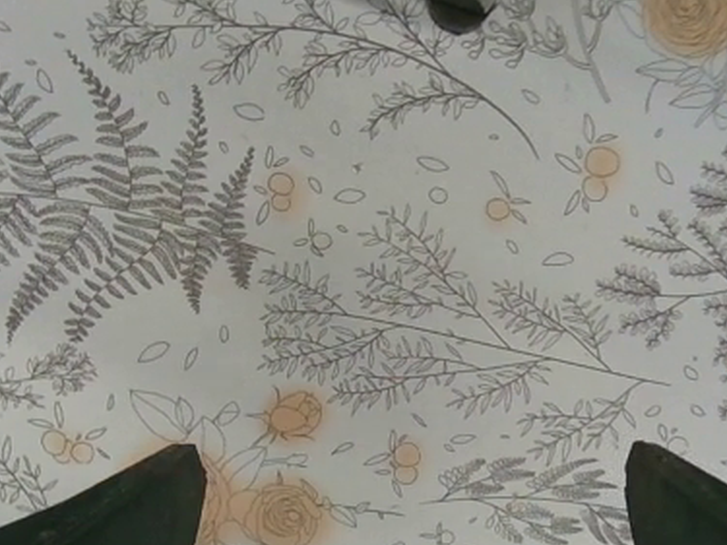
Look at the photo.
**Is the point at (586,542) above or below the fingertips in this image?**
below

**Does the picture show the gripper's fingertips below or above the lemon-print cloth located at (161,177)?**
below

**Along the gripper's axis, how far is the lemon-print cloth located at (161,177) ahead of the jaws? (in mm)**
approx. 141 mm

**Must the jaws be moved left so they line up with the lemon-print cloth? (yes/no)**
yes

